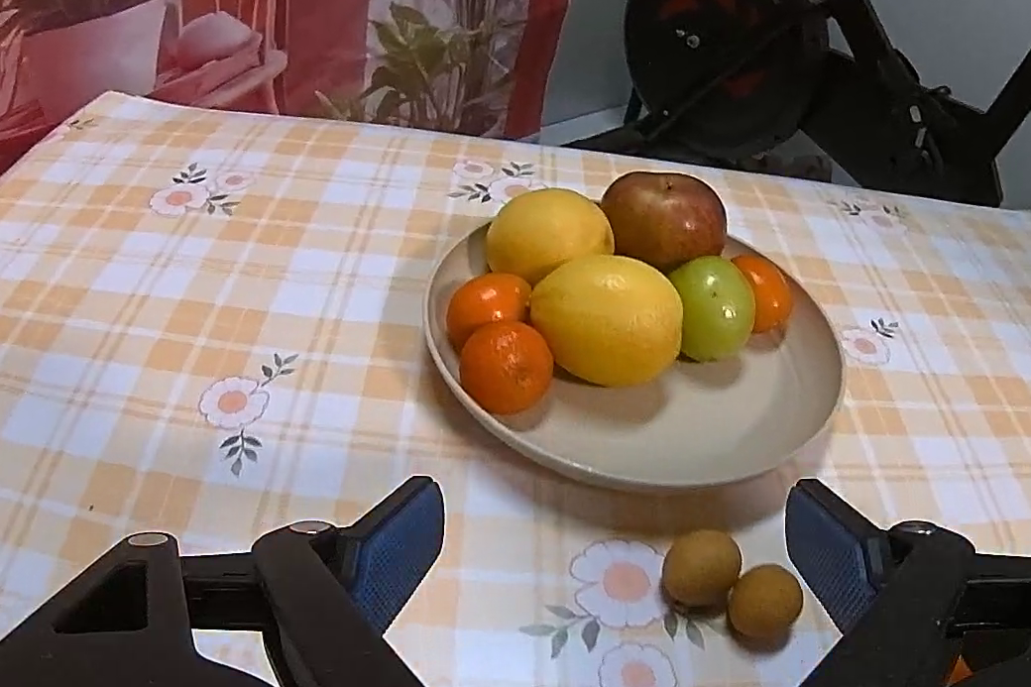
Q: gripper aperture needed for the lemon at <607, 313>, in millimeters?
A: 63mm
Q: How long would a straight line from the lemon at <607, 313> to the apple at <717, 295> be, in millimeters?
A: 61mm
